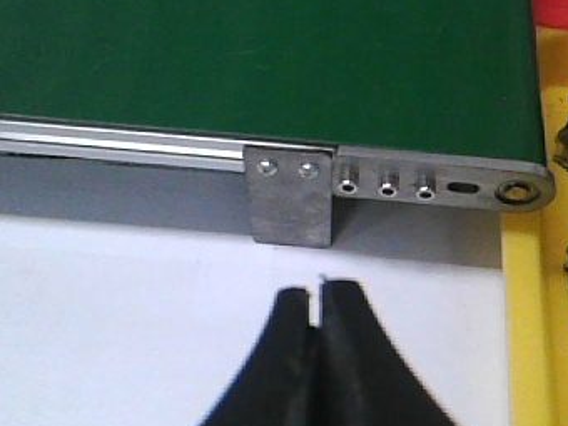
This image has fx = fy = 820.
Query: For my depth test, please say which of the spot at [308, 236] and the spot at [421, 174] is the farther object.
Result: The spot at [308, 236].
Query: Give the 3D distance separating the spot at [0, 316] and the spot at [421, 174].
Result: Just about 0.180 m.
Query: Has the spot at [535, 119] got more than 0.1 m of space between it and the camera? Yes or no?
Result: yes
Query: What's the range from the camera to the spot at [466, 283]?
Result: Roughly 0.347 m.
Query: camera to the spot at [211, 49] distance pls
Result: The camera is 0.323 m from the spot at [211, 49].
